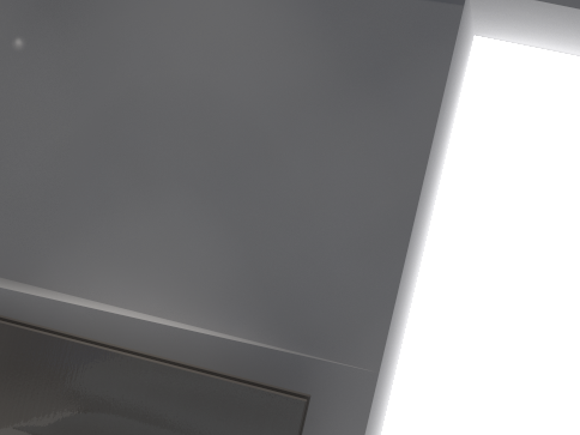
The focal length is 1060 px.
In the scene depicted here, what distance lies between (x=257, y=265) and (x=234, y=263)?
68 mm

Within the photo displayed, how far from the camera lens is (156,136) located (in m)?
3.12

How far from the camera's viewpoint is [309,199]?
9.99 ft

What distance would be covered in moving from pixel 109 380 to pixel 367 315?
748mm

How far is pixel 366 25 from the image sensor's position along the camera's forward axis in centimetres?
299

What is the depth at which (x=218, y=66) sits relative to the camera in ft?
10.1

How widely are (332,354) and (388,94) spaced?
0.76 meters

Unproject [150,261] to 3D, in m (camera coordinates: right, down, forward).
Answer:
(-0.41, 0.13, 3.14)

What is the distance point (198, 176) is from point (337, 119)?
1.44ft

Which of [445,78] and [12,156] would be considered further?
[12,156]

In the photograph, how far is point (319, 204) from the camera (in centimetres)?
304

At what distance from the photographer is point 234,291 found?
310 centimetres

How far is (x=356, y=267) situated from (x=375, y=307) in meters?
0.13

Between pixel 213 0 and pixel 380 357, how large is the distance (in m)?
1.13

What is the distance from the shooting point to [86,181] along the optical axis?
3167 millimetres

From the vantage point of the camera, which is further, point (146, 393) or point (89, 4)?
point (89, 4)

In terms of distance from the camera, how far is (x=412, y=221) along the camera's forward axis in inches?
118

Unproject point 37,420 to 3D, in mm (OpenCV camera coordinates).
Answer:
(-712, 572, 2986)

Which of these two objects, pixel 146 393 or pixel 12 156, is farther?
pixel 12 156

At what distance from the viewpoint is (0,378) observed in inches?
118

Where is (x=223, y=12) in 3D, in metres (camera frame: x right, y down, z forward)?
(-0.19, -0.58, 3.06)
